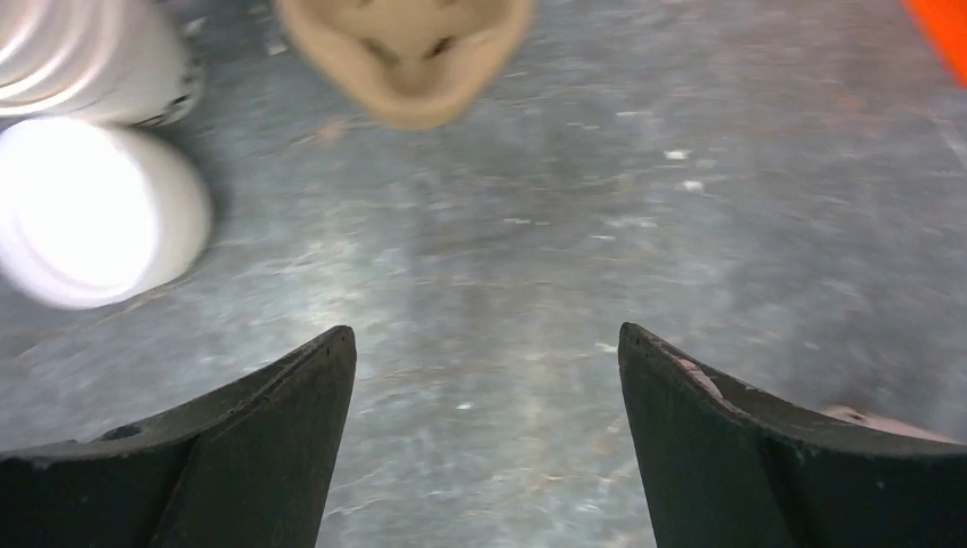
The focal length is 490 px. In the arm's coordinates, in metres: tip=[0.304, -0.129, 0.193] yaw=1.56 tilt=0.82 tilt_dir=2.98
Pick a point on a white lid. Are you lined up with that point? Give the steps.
White lid: at (79, 219)
Spot straight below the gripper: (445, 283)
Offset right in the image ≈ -0.184 m
Offset up in the image ≈ 0.040 m
Image right, in the arm's axes = (cos(yaw), sin(yaw)) = (cos(1.56), sin(1.56)) = (0.011, 1.000)
Image up, in the arm's axes = (-sin(yaw), cos(yaw)) = (-1.000, 0.011)
Move = offset right × image right + offset up × image up = -0.184 × (0.011, 1.000) + 0.040 × (-1.000, 0.011) = (-0.042, -0.184) m
New position = tip + move = (0.304, -0.129) + (-0.042, -0.184) = (0.262, -0.313) m
Length of the move = √((-0.042)² + (-0.184)²) = 0.189 m
Lined up (within 0.02 m)? 0.189 ≥ 0.02, so no
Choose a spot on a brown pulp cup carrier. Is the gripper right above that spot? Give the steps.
Brown pulp cup carrier: at (411, 54)
Spot straight below the gripper: (445, 283)
Offset right in the image ≈ -0.021 m
Offset up in the image ≈ 0.132 m
Image right, in the arm's axes = (cos(yaw), sin(yaw)) = (cos(1.56), sin(1.56)) = (0.011, 1.000)
Image up, in the arm's axes = (-sin(yaw), cos(yaw)) = (-1.000, 0.011)
Move = offset right × image right + offset up × image up = -0.021 × (0.011, 1.000) + 0.132 × (-1.000, 0.011) = (-0.132, -0.020) m
New position = tip + move = (0.304, -0.129) + (-0.132, -0.020) = (0.172, -0.149) m
Length of the move = √((-0.132)² + (-0.020)²) = 0.134 m
Lined up (within 0.02 m)? 0.134 ≥ 0.02, so no
